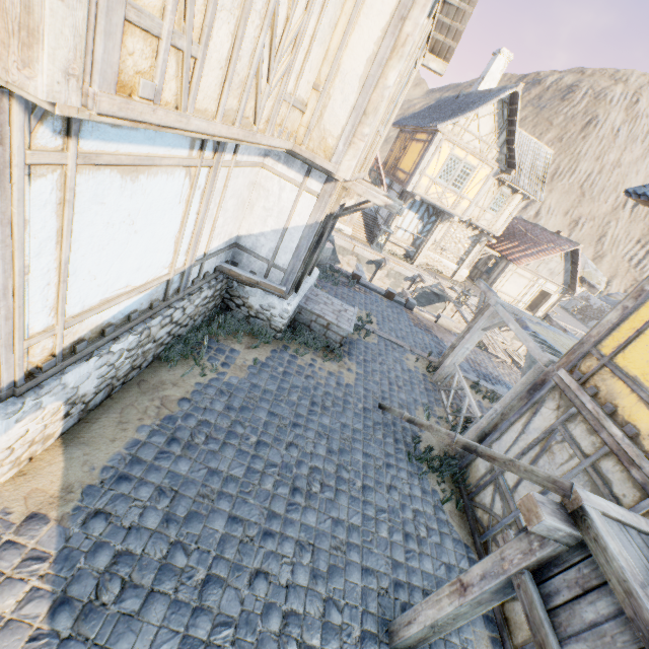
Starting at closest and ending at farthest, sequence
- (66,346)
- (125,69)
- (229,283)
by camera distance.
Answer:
(125,69)
(66,346)
(229,283)

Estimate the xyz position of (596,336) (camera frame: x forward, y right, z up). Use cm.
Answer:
(539, 452, -19)

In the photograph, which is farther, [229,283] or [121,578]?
[229,283]

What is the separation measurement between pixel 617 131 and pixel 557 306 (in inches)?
2394

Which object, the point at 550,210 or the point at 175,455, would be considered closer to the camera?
the point at 175,455

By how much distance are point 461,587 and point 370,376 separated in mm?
5406

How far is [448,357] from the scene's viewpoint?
972 centimetres

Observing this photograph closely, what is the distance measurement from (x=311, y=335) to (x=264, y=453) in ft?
12.6

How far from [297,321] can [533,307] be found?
88.5 ft

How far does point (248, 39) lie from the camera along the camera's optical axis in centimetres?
311

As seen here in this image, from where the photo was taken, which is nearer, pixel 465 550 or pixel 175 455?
pixel 175 455

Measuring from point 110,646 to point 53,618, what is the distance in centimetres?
58

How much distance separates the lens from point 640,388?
440 centimetres

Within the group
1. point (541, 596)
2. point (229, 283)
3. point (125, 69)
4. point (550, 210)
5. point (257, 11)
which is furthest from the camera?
point (550, 210)

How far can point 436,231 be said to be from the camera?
2031 cm

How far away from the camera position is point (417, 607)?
3797mm

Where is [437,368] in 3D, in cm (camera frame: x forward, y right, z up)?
(1039, 362, -141)

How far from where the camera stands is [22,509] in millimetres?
3473

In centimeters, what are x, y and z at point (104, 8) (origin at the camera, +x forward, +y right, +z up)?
(174, -118, 169)

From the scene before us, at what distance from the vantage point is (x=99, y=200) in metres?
3.18

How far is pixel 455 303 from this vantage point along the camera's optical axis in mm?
10648

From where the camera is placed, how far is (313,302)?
8.91 metres

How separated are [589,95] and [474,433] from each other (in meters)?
106
